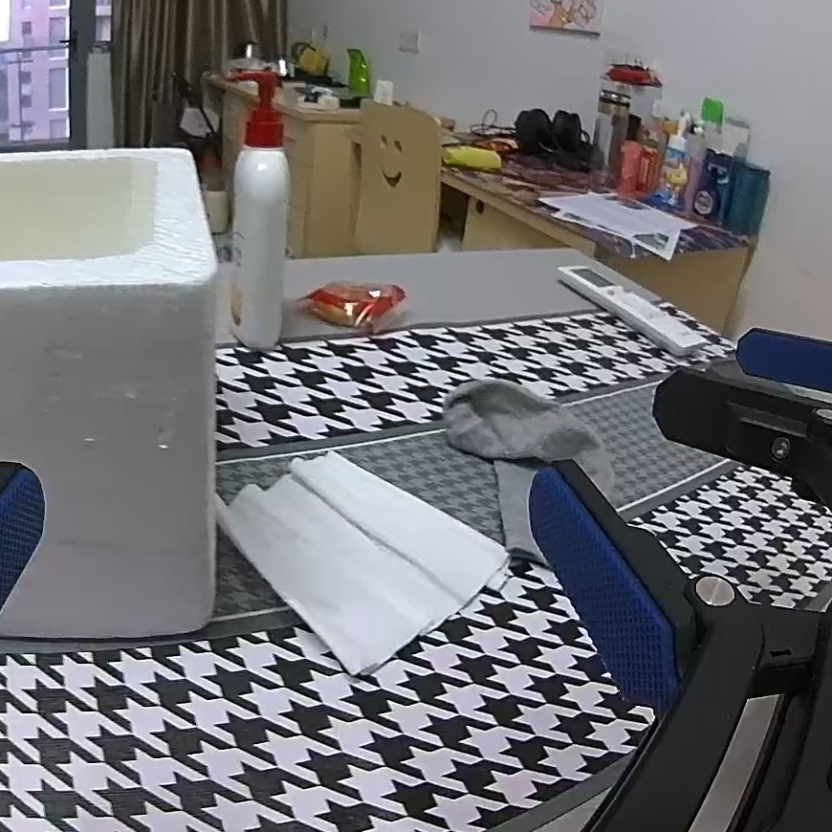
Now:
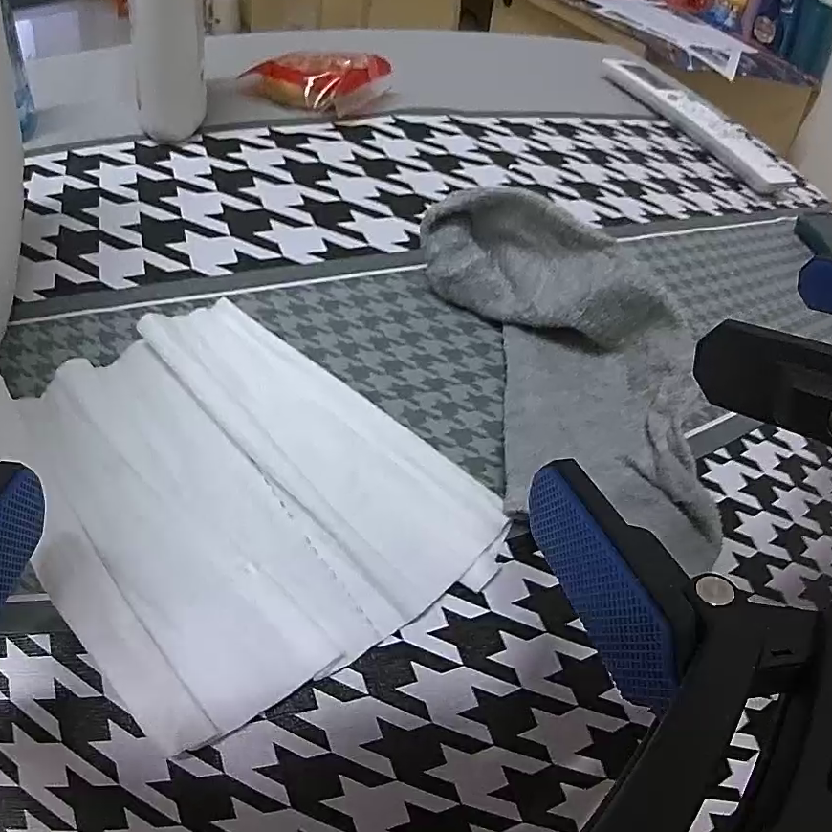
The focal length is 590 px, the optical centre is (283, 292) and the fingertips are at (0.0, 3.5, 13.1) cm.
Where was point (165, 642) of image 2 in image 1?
[339, 622]
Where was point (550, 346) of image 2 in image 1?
[522, 469]
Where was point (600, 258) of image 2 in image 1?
[550, 415]
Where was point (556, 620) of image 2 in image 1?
[543, 603]
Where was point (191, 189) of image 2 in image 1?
[284, 384]
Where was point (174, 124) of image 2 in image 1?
[263, 339]
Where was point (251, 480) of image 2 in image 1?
[367, 541]
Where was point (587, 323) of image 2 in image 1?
[544, 453]
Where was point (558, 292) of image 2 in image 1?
[526, 437]
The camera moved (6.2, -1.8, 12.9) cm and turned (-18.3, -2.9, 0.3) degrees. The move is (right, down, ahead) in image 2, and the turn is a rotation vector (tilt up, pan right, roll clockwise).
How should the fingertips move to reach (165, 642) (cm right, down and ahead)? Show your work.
In image 1: (339, 622)
Lens distortion: significant, but it mostly cancels in the depth
With the camera's turn undone = (339, 622) rotated by (18.3, 2.9, -0.3) degrees = (363, 407)
Disparity in y = 407 − 642 = -235 px
Pixels from centre = 407 − 292 = 115 px
Depth = (focal length × move down − pixels from centre × move ahead) / disparity = (590 × (-1.8) − 115 × 12.9) / (-235) = (-1062 − 1483.5) / (-235) = -2545.5 / (-235) = 10.8 cm
Right of the camera ≈ -2.5 cm
Down from the camera ≈ 7.5 cm
From the fingertips = (right, down, depth) − fingertips = (-2.5, 7.5, 10.8) − (0.0, 3.5, 13.1) = (-2.5, 4.0, -2.3) cm
Is that point where the fingertips would close? no
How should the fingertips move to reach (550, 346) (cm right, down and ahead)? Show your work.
In image 1: (522, 469)
Lens distortion: too large to triangulate
Estimated depth ≈ 18.8 cm
Right of the camera ≈ 9.2 cm
Down from the camera ≈ 1.9 cm
From the fingertips = (right, down, depth) − fingertips = (9.2, 1.9, 18.8) − (0.0, 3.5, 13.1) = (9.2, -1.6, 5.7) cm
Is that point where the fingertips would close? no
